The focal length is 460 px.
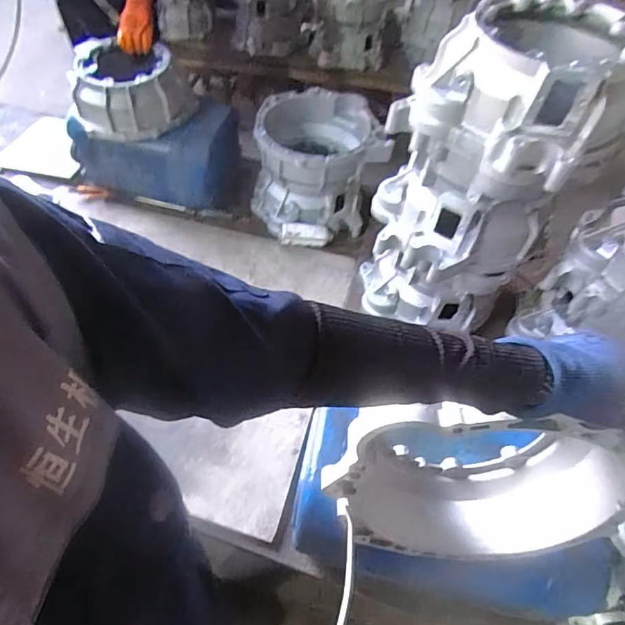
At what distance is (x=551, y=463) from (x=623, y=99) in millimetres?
534

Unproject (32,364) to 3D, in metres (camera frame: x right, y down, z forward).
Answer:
(-0.108, 0.020, 0.167)

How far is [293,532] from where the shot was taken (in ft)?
2.571

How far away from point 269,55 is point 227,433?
186.2 centimetres

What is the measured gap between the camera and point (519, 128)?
743 millimetres

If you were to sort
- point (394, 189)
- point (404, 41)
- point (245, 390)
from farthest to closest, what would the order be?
1. point (404, 41)
2. point (394, 189)
3. point (245, 390)

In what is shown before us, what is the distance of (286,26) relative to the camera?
2.145m

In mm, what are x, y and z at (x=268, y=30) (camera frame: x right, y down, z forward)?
(-204, -1220, 2153)

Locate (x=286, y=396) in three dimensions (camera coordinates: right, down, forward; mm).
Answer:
(-20, 65, 344)

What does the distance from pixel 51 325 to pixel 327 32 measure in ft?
7.047

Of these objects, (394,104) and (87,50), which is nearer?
(394,104)

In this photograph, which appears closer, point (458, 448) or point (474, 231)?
point (458, 448)

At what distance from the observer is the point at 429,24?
195.4cm

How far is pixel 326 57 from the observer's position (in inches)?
83.24

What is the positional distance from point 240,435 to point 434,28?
1757 millimetres

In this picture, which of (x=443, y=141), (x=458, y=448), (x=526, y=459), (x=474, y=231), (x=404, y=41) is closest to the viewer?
(x=526, y=459)

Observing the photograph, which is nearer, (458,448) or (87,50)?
(458,448)

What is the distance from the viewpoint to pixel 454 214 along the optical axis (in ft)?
3.047

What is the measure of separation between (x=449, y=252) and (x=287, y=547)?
0.643m

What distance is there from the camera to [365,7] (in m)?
1.873

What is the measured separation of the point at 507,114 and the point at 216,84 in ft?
6.367

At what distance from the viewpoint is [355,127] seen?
4.642 feet

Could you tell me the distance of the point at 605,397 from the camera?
15.73 inches
